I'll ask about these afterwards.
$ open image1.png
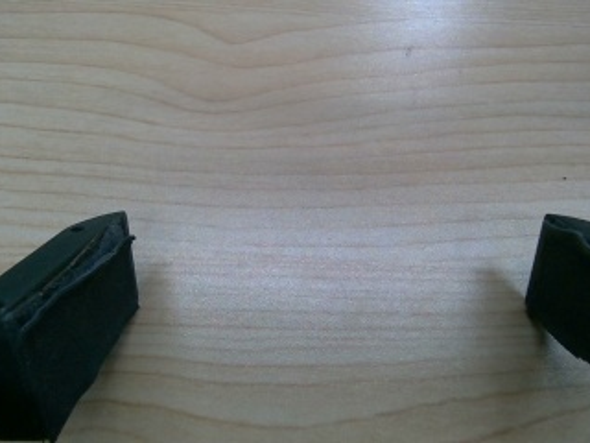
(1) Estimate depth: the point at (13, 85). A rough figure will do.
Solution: 123 millimetres or so.
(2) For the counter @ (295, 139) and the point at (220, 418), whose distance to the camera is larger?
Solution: The counter @ (295, 139), it's more distant.
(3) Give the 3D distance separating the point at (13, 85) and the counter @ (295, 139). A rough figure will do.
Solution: Just about 90 millimetres.
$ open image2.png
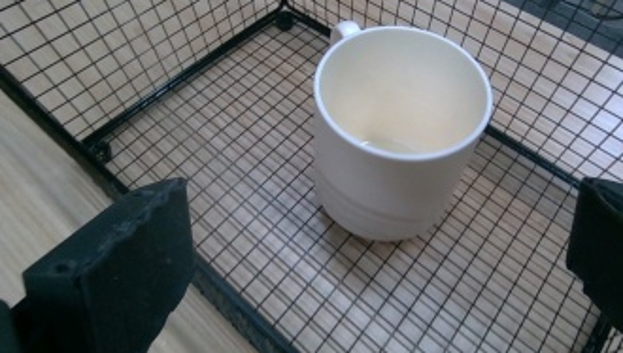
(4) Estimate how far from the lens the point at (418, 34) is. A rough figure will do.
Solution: The point at (418, 34) sits about 202 millimetres away.
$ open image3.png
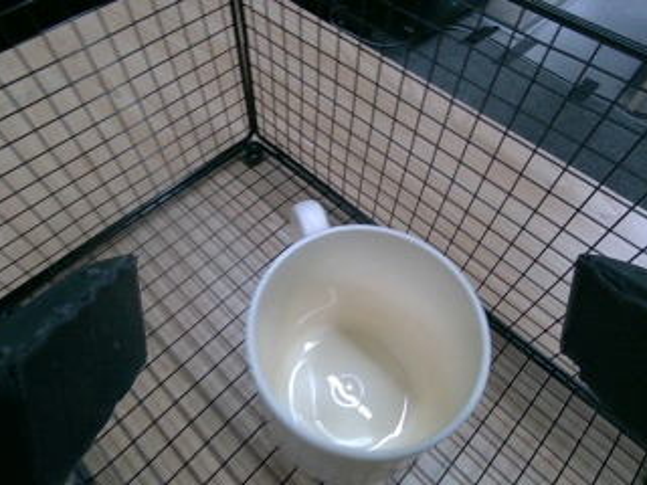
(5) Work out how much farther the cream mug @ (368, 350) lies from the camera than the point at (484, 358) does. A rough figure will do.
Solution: My estimate is 92 millimetres.
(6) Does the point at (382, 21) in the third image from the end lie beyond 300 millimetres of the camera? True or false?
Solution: false
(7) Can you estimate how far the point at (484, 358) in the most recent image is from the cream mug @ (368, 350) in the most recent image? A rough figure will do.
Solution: ~98 millimetres
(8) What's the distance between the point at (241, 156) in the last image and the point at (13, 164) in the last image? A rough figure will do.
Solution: Approximately 164 millimetres.
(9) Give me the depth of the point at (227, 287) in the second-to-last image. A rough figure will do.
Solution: Somewhere near 236 millimetres.
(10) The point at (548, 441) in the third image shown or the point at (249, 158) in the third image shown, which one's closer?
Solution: The point at (548, 441) in the third image shown is closer.
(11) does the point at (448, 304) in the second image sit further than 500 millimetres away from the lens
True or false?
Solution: false
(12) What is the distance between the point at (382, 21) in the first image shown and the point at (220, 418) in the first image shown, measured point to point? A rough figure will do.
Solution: Around 129 millimetres.
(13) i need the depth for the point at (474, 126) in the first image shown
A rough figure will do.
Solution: Depth: 117 millimetres.
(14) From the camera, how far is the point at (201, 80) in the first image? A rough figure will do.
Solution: Roughly 124 millimetres.
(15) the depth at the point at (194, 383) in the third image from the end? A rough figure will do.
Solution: 88 millimetres or so.
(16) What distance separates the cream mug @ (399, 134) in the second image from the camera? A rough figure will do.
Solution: Roughly 266 millimetres.
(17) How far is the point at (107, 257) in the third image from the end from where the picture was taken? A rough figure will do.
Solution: It's about 72 millimetres away.
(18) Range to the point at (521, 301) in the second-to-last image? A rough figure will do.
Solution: Somewhere near 223 millimetres.
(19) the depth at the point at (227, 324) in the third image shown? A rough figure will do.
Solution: Close to 247 millimetres.
